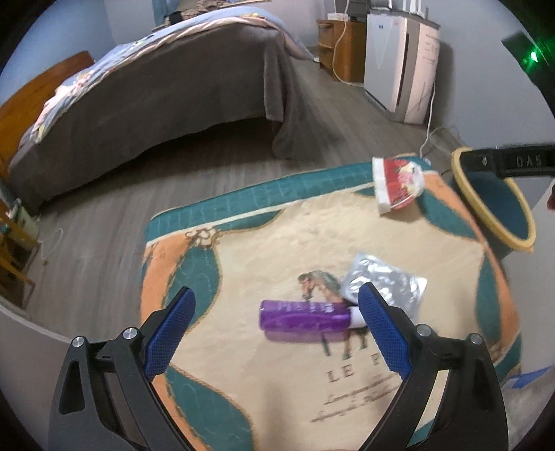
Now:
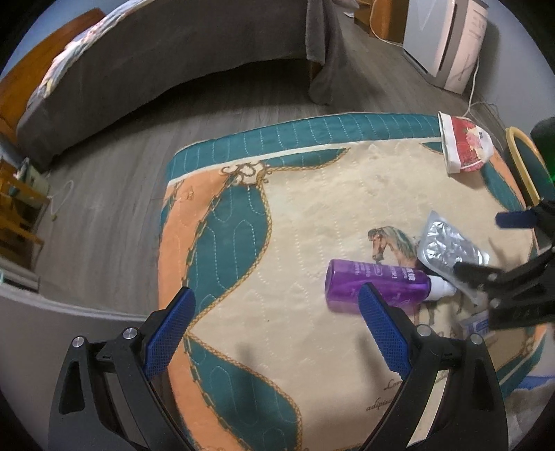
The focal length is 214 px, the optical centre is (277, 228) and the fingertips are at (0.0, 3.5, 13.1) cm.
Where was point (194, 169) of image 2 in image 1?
[165, 233]
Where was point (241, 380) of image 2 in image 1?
[204, 395]
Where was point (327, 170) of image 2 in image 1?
[265, 230]
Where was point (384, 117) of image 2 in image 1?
[318, 175]
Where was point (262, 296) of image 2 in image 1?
[216, 330]
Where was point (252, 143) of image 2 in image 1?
[208, 211]
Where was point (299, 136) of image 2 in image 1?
[244, 203]
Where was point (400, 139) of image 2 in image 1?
[332, 192]
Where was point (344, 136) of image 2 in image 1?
[280, 199]
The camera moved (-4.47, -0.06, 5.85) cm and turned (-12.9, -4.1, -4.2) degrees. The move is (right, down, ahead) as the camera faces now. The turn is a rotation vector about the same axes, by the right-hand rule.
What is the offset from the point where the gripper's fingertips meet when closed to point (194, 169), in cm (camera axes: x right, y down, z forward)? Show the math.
In image 1: (165, 233)
Lens distortion: too large to triangulate
Depth by eye ~ 22.2 cm
Right of the camera ~ -9.5 cm
Down from the camera ~ -6.8 cm
Offset = (right, down, depth) - fingertips = (-9.5, -6.8, 22.2) - (0.0, 3.5, 13.1) = (-9.5, -10.3, 9.1) cm
Would closing now pinch that exact spot? no
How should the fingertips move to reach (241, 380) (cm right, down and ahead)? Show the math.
In image 1: (204, 395)
Lens distortion: too large to triangulate
Depth by eye ~ 14.5 cm
Right of the camera ~ -3.1 cm
Down from the camera ~ 12.8 cm
Offset = (right, down, depth) - fingertips = (-3.1, 12.8, 14.5) - (0.0, 3.5, 13.1) = (-3.1, 9.3, 1.4) cm
Would closing now pinch that exact spot? no
